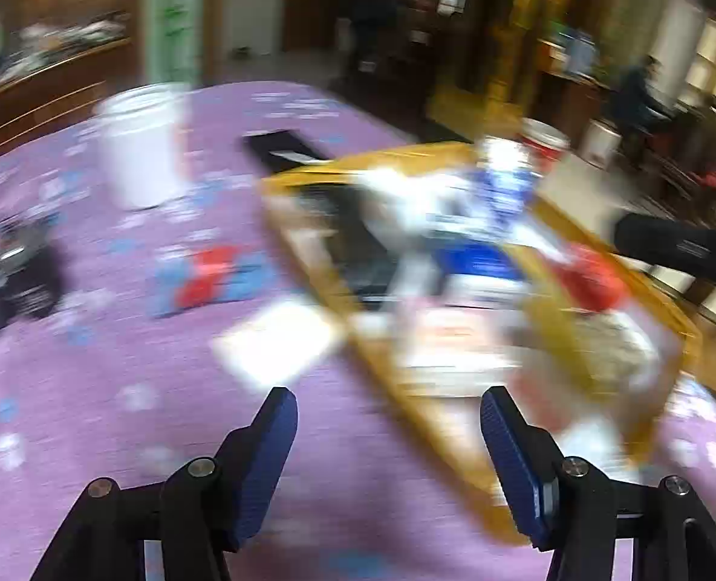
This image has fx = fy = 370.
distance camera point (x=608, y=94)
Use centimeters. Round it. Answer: Close to 252 centimeters.
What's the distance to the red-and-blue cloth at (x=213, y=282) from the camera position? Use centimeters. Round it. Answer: 24 centimeters, roughly.
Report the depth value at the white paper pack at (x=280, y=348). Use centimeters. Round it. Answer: Depth: 21 centimeters.
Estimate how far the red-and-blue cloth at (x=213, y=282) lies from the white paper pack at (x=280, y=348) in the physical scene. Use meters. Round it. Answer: It's about 0.07 meters.
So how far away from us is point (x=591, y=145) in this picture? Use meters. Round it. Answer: 2.66 meters.
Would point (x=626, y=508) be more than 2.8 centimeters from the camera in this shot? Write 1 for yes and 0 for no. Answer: 1
